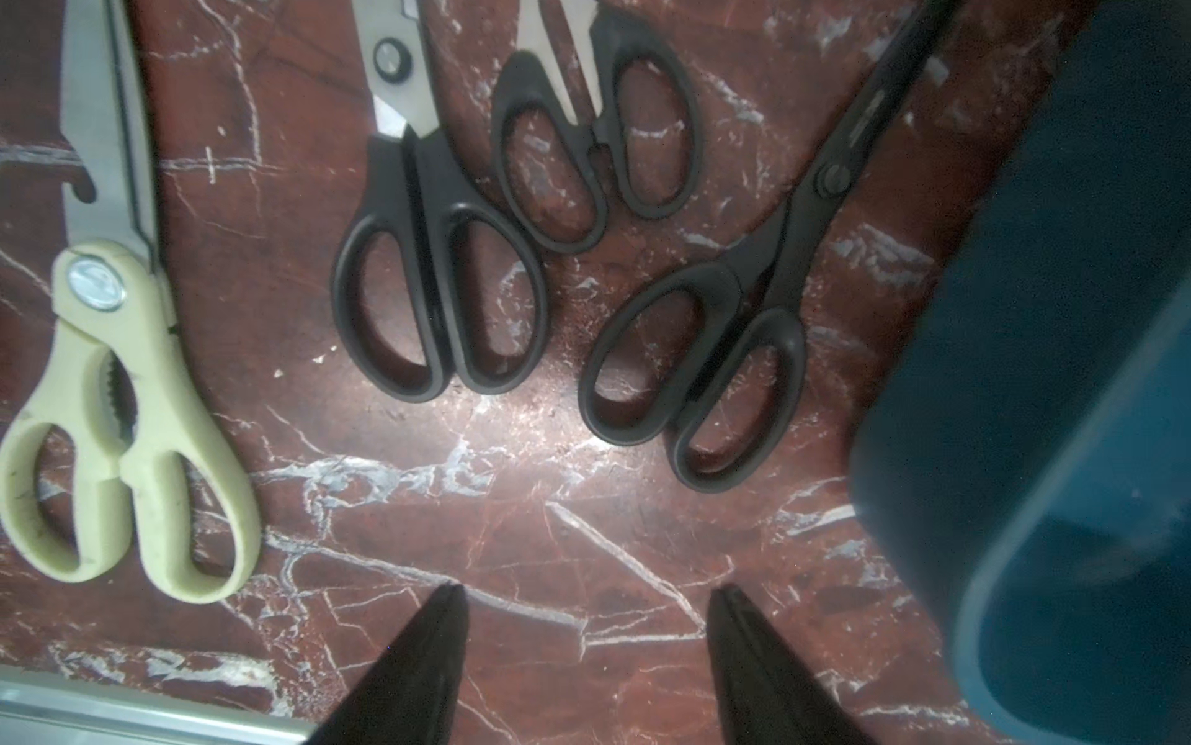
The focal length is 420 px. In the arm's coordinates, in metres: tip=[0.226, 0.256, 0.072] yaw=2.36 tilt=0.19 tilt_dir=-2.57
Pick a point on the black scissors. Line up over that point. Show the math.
Black scissors: at (614, 40)
Spot straight below the gripper: (581, 463)
Offset right in the picture ≈ 0.008 m
Offset up in the picture ≈ 0.124 m
Picture right, in the arm's axes = (cos(yaw), sin(yaw)) = (cos(2.36), sin(2.36)) = (-0.710, 0.704)
Picture up, in the arm's axes = (-sin(yaw), cos(yaw)) = (-0.704, -0.710)
Move = offset right × picture right + offset up × picture up = 0.008 × (-0.710, 0.704) + 0.124 × (-0.704, -0.710) = (-0.093, -0.082) m
Target = tip + move = (0.226, 0.256) + (-0.093, -0.082) = (0.133, 0.174) m
Length of the move = √((-0.093)² + (-0.082)²) = 0.124 m
Lined up to begin with (within 0.02 m)? 0.124 ≥ 0.02, so no
